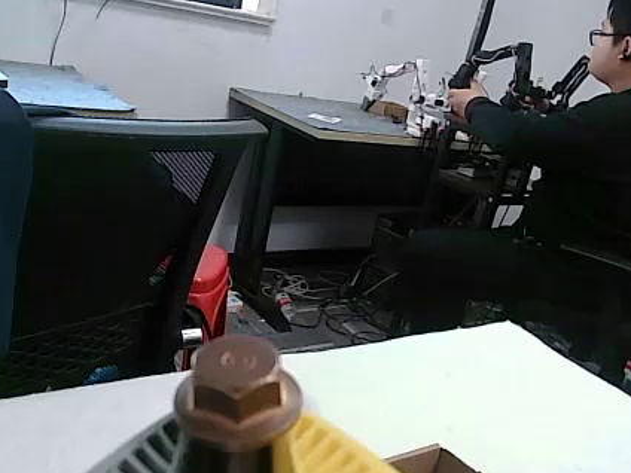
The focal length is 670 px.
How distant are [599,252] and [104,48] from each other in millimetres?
1472

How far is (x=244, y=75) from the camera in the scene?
2.28 metres

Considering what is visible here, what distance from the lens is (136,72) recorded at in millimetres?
2086

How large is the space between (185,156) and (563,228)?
4.239 feet

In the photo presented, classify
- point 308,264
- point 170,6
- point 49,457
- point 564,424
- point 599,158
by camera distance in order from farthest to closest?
1. point 308,264
2. point 170,6
3. point 599,158
4. point 564,424
5. point 49,457

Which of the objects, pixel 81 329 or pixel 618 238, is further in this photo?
pixel 618 238

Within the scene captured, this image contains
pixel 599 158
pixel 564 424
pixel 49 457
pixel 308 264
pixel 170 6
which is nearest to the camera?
pixel 49 457

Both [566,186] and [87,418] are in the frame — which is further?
[566,186]

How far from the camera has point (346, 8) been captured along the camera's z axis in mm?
2391

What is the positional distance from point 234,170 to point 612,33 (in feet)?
4.03

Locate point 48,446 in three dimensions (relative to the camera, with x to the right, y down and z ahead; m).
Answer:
(-0.170, 0.134, 0.412)

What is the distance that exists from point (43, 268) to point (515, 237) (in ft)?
4.79

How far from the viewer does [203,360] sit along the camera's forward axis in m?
0.10

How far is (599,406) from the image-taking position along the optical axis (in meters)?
0.62

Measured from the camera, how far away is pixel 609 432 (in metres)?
0.58

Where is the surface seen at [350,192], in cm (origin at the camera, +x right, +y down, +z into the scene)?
(12.3, -15.5, 240.9)

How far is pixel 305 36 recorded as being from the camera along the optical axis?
234.8 centimetres

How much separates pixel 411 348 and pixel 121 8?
169.7 cm

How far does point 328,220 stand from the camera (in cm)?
245.8

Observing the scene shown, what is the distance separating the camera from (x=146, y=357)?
76.5cm

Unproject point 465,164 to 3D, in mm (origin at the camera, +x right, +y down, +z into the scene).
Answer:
(492, -237, 2276)

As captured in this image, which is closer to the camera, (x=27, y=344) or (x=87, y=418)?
(x=87, y=418)

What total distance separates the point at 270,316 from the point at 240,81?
819mm
